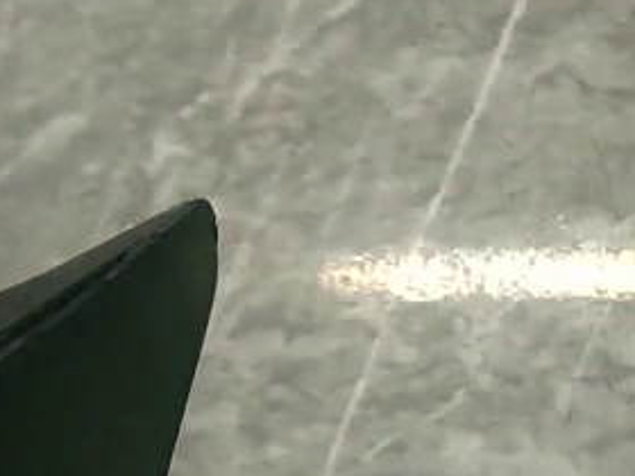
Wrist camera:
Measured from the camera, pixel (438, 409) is 311 mm away.
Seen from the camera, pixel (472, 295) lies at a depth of 310 mm.
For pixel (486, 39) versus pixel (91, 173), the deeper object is pixel (91, 173).
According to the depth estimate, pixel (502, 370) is 299 mm from the camera.
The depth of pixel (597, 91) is 293 mm.
